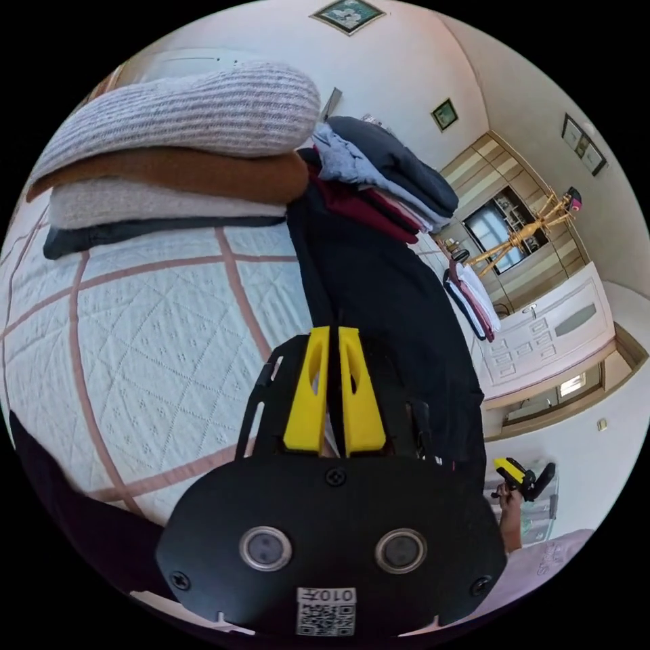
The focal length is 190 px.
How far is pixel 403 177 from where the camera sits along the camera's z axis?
24.2cm

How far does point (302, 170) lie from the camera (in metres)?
0.206

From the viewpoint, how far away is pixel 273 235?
0.257m

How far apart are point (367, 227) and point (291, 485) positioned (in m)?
0.429

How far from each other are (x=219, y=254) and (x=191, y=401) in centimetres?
16.2

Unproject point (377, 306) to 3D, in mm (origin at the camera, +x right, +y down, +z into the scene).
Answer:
(81, -41, 299)

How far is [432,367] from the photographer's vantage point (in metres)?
0.321

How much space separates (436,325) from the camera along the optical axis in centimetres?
39.7

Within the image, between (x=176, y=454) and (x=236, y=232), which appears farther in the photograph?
(x=236, y=232)

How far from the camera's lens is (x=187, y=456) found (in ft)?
0.348

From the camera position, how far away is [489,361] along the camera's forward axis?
184.0 cm

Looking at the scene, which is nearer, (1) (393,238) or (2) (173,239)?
(2) (173,239)

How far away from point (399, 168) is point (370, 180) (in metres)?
0.059

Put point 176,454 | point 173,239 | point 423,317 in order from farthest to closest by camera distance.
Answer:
point 423,317 > point 173,239 > point 176,454

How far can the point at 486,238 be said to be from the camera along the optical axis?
250.6cm

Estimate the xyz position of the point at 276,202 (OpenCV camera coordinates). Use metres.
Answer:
(-0.071, -0.180, 0.224)

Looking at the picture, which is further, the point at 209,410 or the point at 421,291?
the point at 421,291

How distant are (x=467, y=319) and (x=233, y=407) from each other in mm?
819

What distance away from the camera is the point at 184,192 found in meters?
0.131

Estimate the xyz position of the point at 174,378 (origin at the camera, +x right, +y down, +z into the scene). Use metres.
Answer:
(-0.128, 0.039, 0.126)

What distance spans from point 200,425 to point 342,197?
392 millimetres

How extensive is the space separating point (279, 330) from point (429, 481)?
0.601ft

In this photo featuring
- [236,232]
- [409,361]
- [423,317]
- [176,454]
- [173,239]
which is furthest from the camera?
[423,317]
